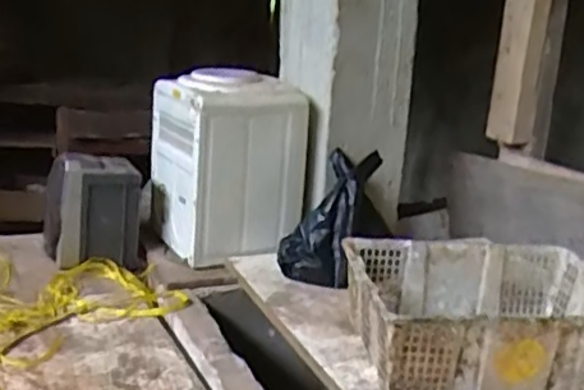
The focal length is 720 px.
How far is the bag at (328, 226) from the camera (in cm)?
167.5
